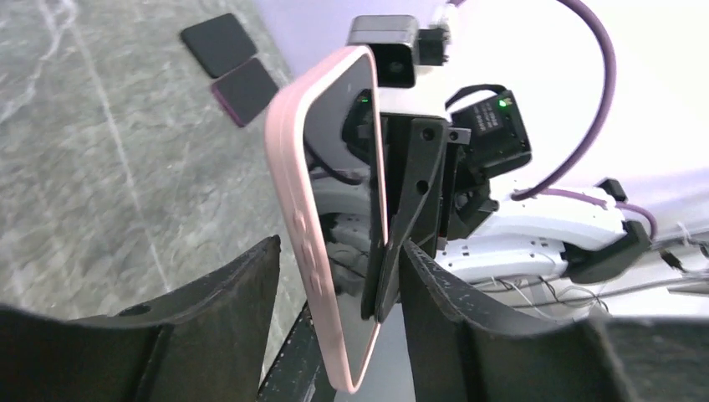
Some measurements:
Measured in 3D, the distance from the point at (507,59) to the point at (422,58) is fifty-one centimetres.
The point at (21,246) is at a depth of twenty-six centimetres.
Relative to the camera, the point at (54,152) sits at a depth of thirty centimetres.
From where the picture was taken, the point at (619,245) is about forty-one centimetres away.
The distance between the lens and the point at (422,58) is twenty-two centimetres.
